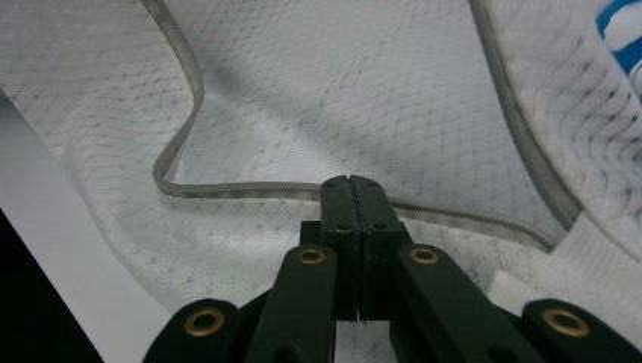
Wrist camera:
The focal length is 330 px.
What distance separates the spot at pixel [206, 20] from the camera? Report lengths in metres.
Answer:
0.179 metres
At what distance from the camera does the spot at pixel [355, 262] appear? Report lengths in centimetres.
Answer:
7.7 centimetres
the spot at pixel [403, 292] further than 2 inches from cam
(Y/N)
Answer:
Y
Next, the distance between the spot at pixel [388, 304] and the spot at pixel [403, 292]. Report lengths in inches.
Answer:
0.5 inches
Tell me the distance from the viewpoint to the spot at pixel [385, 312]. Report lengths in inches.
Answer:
3.0 inches
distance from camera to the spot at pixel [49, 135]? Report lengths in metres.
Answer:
0.148 metres
